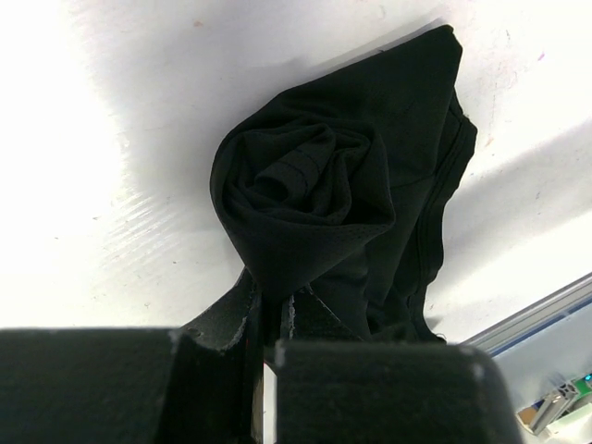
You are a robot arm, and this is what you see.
- At what distance from the camera does point (x=55, y=372) appear?
- approx. 3.2 centimeters
- From the camera, how far is point (x=449, y=266)?
- approx. 24.9 centimeters
- Is point (x=245, y=108) more in the foreground than point (x=442, y=245)? Write 1 for yes and 0 for no.
- 1
- Identify the one closer to the camera: point (x=137, y=92) or point (x=206, y=321).
- point (x=206, y=321)
- what is distance between point (x=55, y=372) and point (x=372, y=58)
- approx. 12.9 centimeters
- If I'm looking through this camera, how far away is point (x=372, y=58)?
- approx. 12.7 centimeters
- Not the pixel distance, the real one: how far is point (x=442, y=245) from point (x=137, y=92)?
- approx. 18.1 centimeters
